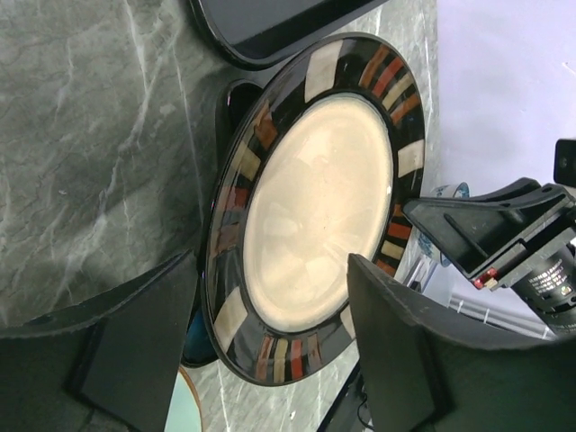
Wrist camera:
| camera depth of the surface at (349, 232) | 10.5 inches |
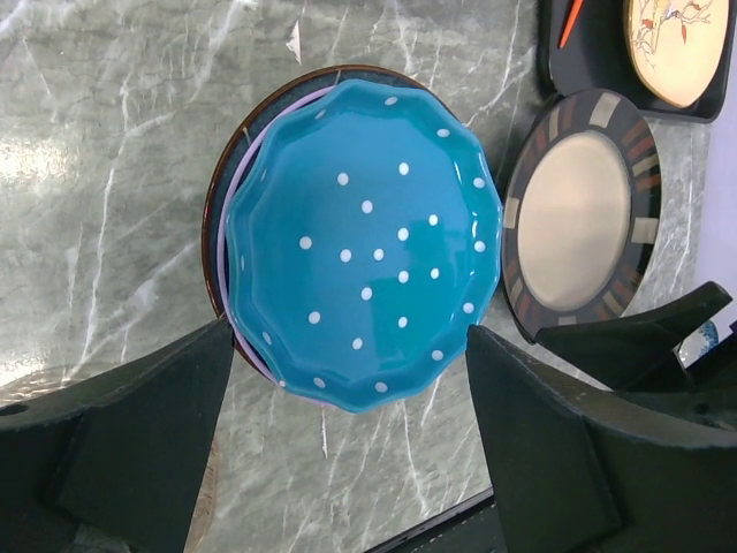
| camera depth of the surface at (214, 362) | 5.1 inches |
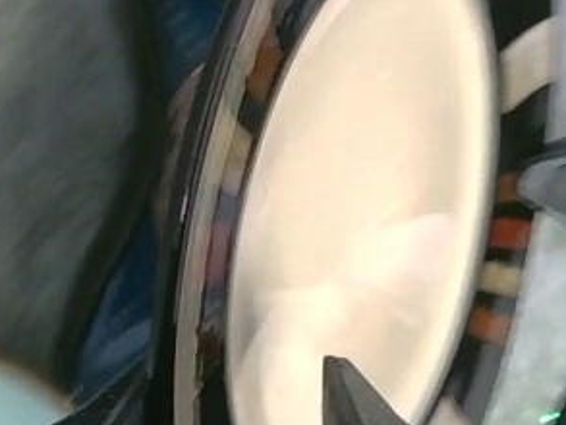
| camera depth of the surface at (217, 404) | 5.9 inches |
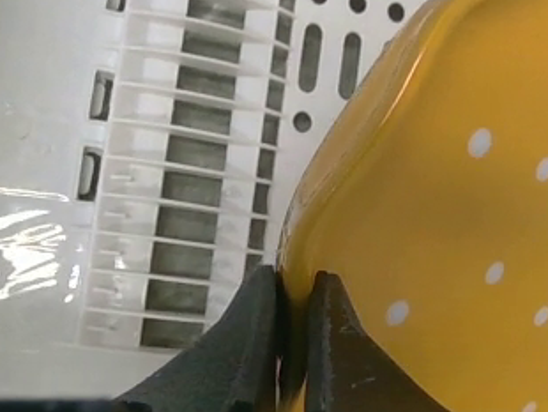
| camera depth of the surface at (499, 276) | 7.4 inches |
